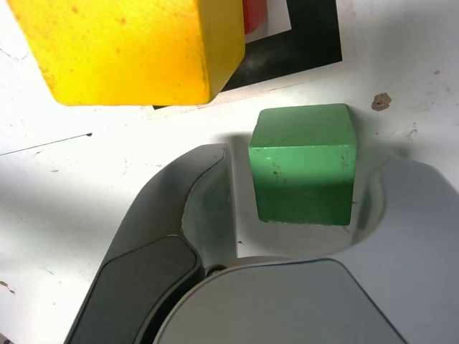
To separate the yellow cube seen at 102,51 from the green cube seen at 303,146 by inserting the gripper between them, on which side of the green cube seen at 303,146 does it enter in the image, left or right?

Left.

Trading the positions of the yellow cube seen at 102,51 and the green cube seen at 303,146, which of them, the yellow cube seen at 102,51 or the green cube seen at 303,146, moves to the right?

The yellow cube.

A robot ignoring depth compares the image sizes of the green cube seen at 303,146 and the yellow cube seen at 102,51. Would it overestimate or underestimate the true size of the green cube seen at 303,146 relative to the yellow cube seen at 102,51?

Underestimate.

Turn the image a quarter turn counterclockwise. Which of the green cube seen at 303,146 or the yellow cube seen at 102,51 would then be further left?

The yellow cube.

